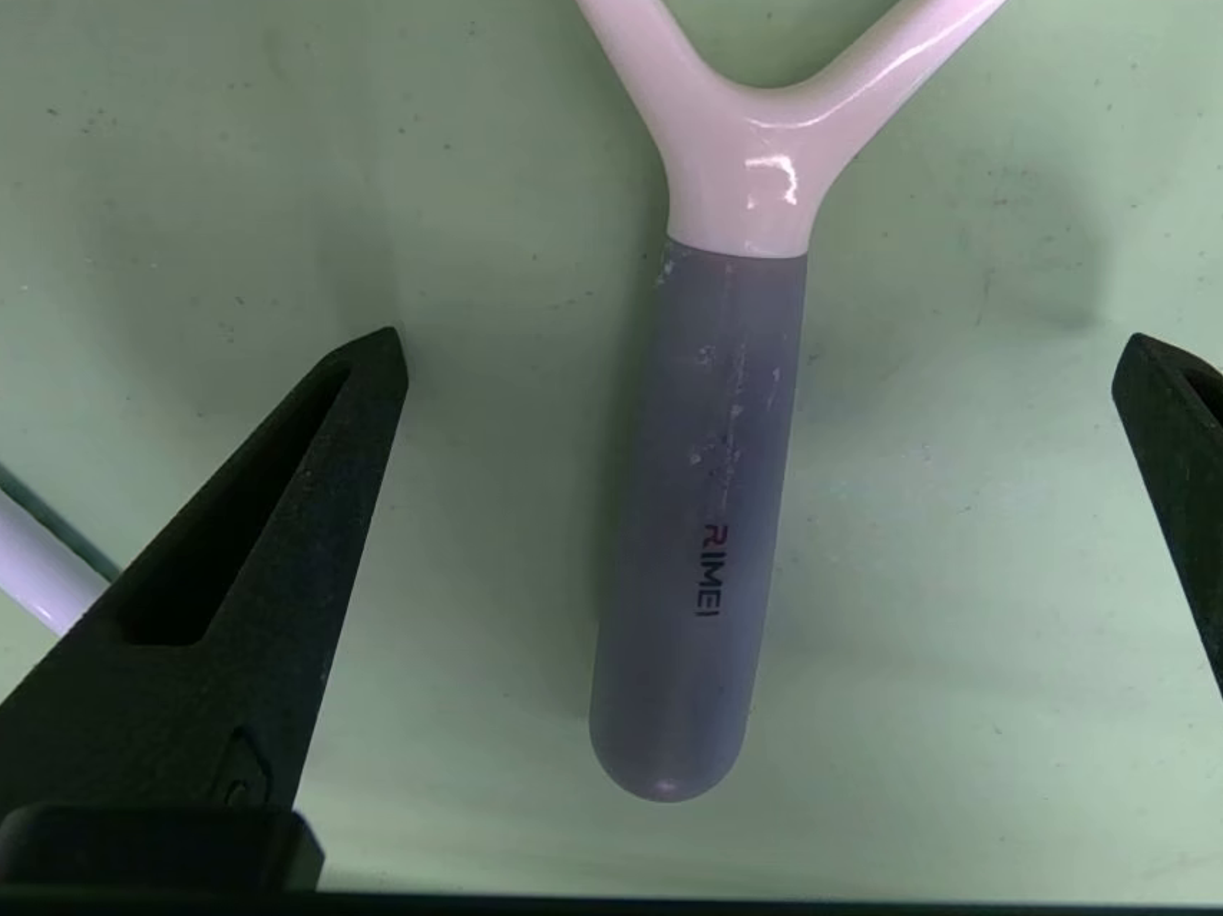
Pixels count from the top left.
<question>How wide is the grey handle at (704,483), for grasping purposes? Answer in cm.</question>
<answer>1.9 centimetres</answer>
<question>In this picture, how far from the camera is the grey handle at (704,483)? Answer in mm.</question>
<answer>109 millimetres</answer>
